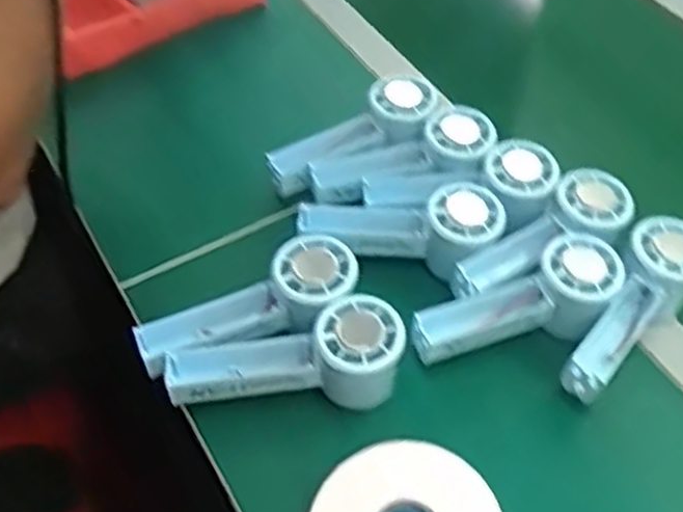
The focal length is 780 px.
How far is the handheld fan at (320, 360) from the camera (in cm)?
50.3
